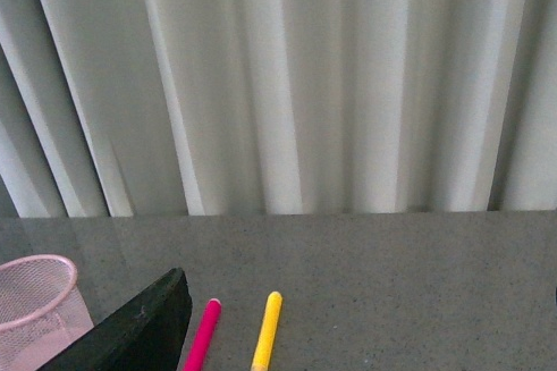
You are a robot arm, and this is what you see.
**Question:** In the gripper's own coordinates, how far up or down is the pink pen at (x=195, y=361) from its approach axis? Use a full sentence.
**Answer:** Viewed through the wrist-mounted camera, the pink pen at (x=195, y=361) is displaced vertically from the gripper's boresight by 288 mm down.

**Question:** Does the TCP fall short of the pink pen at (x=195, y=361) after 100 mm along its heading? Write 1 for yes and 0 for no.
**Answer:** 1

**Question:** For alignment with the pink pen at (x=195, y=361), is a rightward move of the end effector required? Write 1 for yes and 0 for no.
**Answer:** 0

